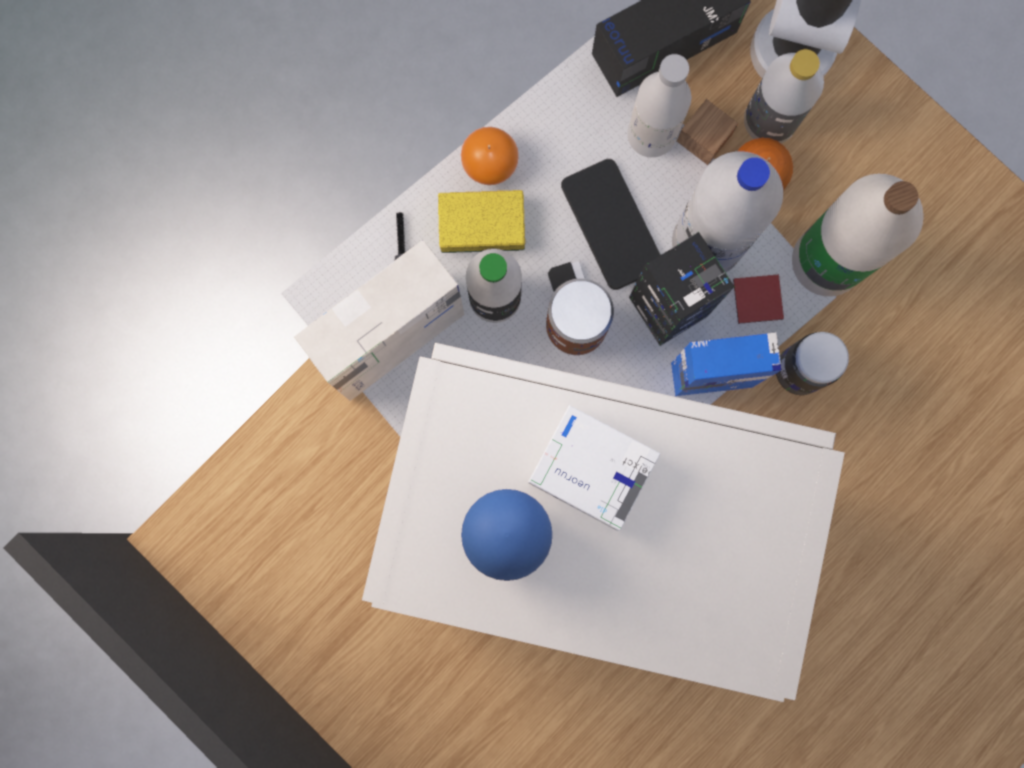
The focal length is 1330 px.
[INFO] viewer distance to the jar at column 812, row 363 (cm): 148
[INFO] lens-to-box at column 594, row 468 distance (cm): 108
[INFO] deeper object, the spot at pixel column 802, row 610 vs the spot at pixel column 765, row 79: spot at pixel column 765, row 79
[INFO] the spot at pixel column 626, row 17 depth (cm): 154
